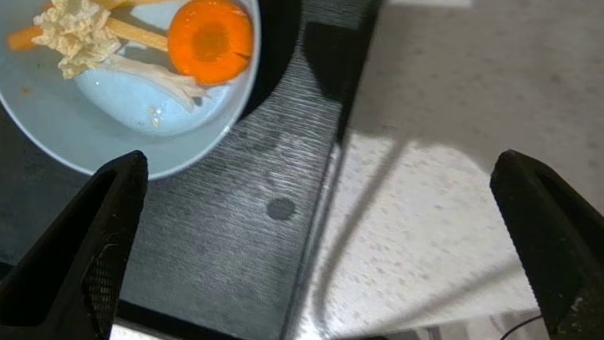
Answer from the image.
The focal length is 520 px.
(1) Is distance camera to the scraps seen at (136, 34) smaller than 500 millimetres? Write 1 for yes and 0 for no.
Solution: 1
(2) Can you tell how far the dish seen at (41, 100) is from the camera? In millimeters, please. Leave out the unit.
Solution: 226
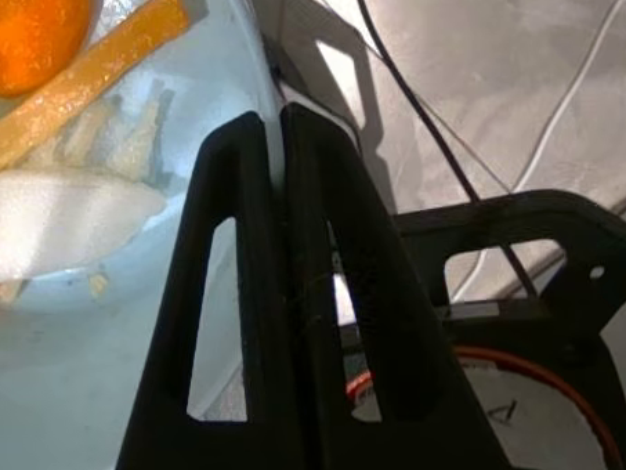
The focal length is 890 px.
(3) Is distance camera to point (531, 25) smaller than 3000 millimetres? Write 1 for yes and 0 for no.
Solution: 1
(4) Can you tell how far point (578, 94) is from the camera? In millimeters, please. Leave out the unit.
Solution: 1149
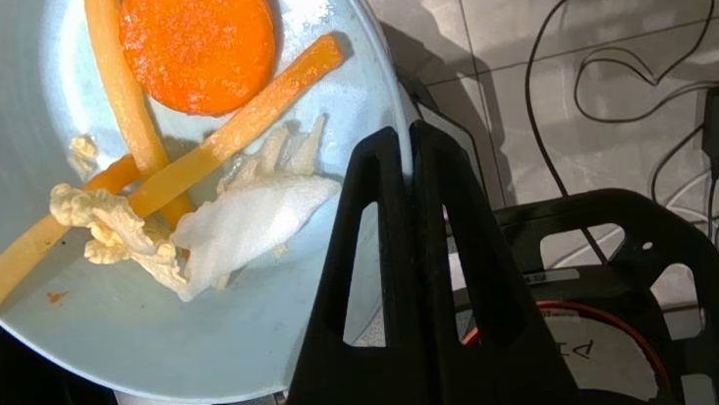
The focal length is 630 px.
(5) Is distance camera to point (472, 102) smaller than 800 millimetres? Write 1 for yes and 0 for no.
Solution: 0
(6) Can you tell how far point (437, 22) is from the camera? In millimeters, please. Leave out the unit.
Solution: 1067
